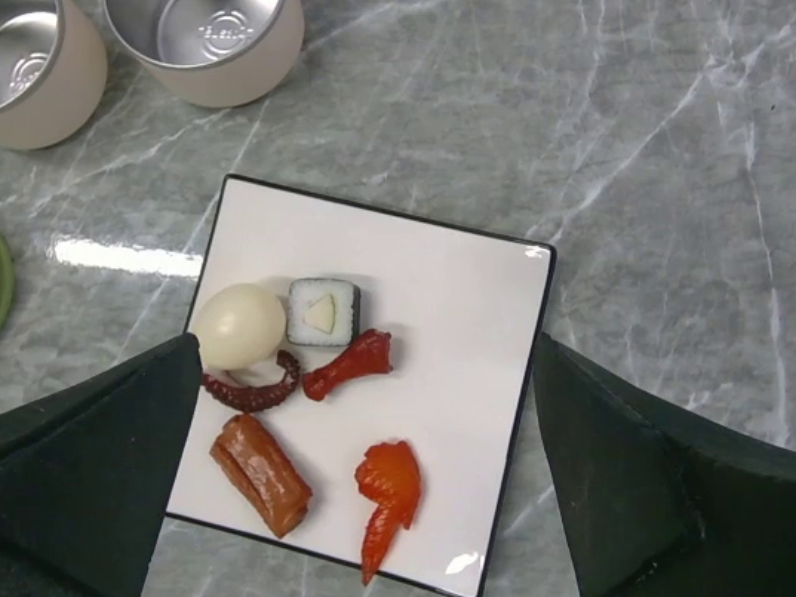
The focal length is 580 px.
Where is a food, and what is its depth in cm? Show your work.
Position in the image: (245, 451)
Opposite edges: (224, 426), (302, 519)
Apparent span = √((302 − 224)² + (519 − 426)²) = 121 px
Actual span ≈ 7.2 cm
Distance from the camera = focal length × actual span / apparent span = 580 × 7.2 / 121 = 34.5 cm
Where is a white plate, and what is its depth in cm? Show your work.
Position in the image: (458, 295)
Opposite edges: (314, 552), (390, 213)
Apparent span = √((390 − 314)² + (552 − 213)²) = 347 px
Actual span ≈ 21.2 cm
Distance from the camera = focal length × actual span / apparent span = 580 × 21.2 / 347 = 35.4 cm
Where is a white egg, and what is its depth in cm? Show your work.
Position in the image: (239, 326)
Opposite edges: (226, 287), (253, 363)
Apparent span = √((253 − 226)² + (363 − 287)²) = 81 px
Actual span ≈ 4.7 cm
Distance from the camera = focal length × actual span / apparent span = 580 × 4.7 / 81 = 33.7 cm
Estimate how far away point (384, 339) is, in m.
0.345
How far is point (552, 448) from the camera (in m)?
0.131
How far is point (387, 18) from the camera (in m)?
0.409
